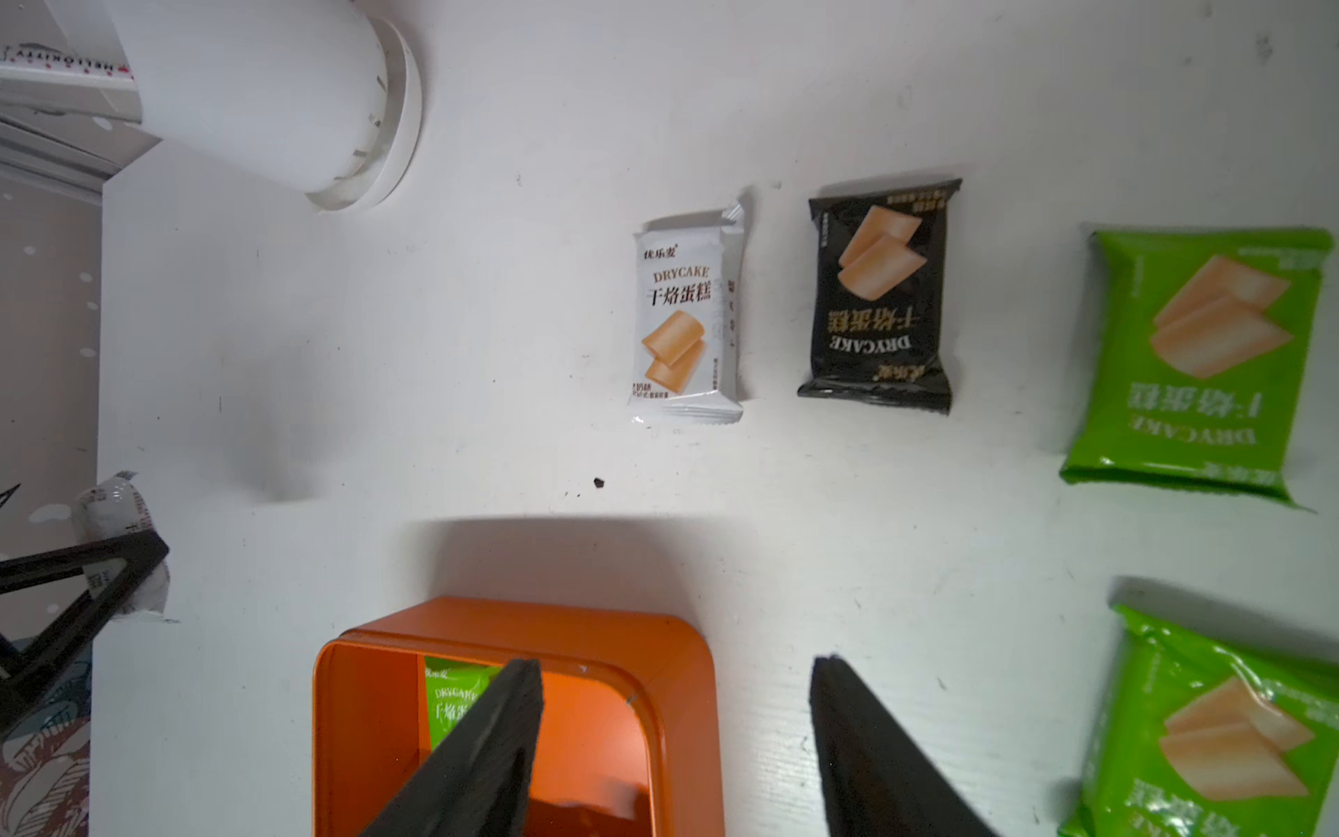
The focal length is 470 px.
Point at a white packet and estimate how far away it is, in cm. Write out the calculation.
Pixel: (685, 356)
Edges: (637, 312), (735, 313)
Size in pixels = √((735 − 637)² + (313 − 312)²) = 98 px
Real size ≈ 4.4 cm
Depth = focal length × real size / size in pixels = 470 × 4.4 / 98 = 21.1 cm
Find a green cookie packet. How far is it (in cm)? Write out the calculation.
Pixel: (1211, 298)
Edges: (1177, 486), (1215, 232)
Size in pixels = √((1215 − 1177)² + (486 − 232)²) = 257 px
Real size ≈ 7.2 cm
Depth = focal length × real size / size in pixels = 470 × 7.2 / 257 = 13.2 cm
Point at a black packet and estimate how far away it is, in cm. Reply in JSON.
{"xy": [876, 338], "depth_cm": 17.4}
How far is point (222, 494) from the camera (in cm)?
36.6
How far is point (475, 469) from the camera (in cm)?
26.6
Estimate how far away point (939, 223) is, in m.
0.168
